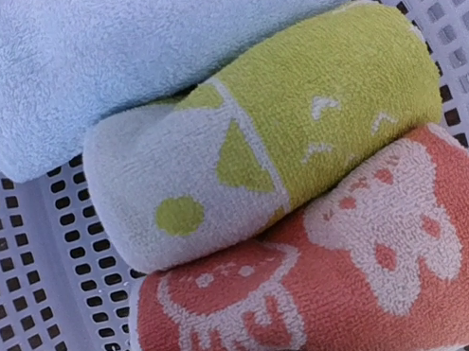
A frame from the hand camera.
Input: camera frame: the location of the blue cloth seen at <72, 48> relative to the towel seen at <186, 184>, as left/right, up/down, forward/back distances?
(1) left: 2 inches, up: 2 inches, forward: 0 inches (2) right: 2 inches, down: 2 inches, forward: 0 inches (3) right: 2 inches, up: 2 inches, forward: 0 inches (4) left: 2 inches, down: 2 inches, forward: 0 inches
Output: (1)
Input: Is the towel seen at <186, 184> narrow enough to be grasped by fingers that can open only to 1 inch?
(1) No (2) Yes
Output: (1)
